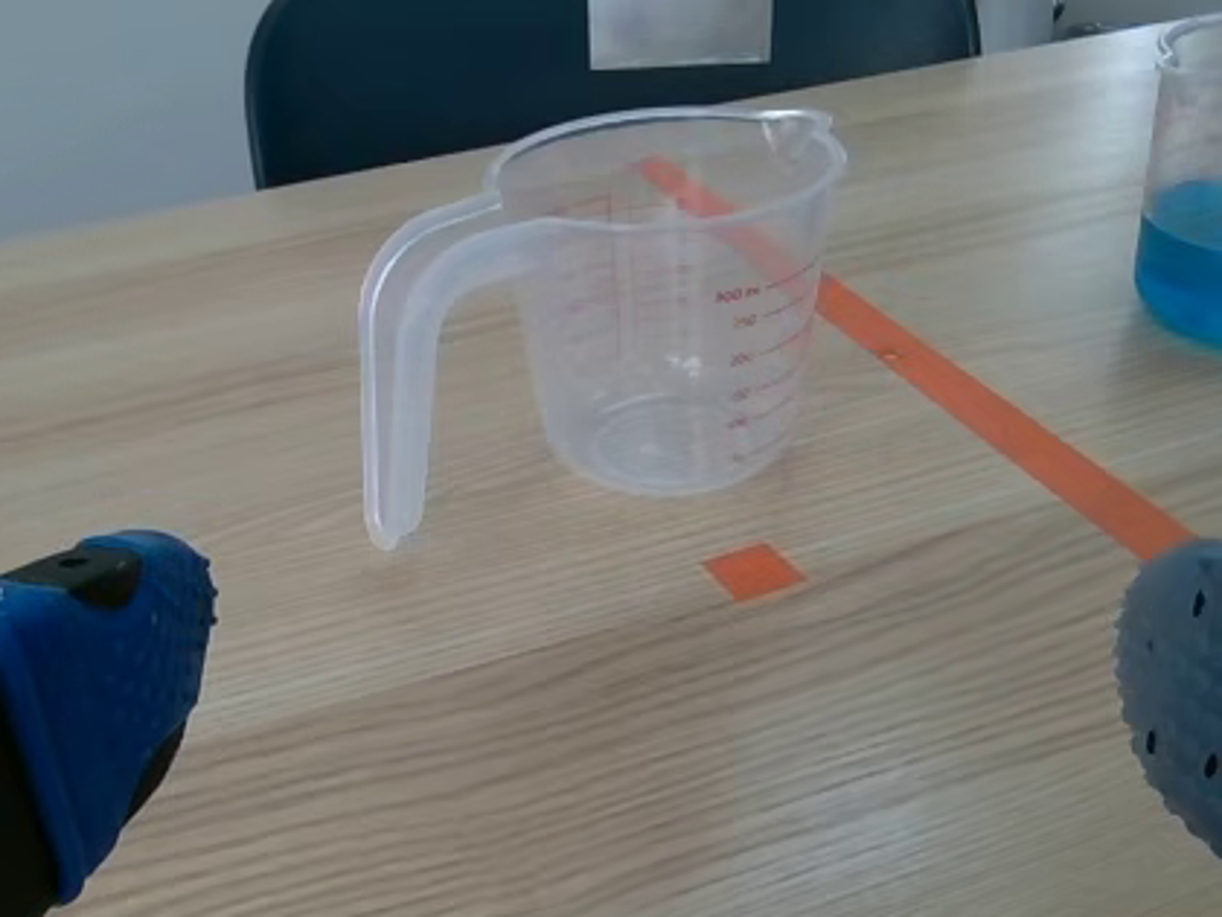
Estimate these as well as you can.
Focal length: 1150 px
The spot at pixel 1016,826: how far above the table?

It's 0.0 centimetres up.

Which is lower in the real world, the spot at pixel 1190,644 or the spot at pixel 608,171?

The spot at pixel 608,171 is lower.

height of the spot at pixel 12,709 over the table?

Its height is 13.2 centimetres.

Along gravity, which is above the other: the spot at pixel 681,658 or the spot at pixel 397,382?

It's the spot at pixel 397,382.

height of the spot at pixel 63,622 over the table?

It's 13.4 centimetres up.

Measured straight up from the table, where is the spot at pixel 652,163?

Its height is 8.1 centimetres.

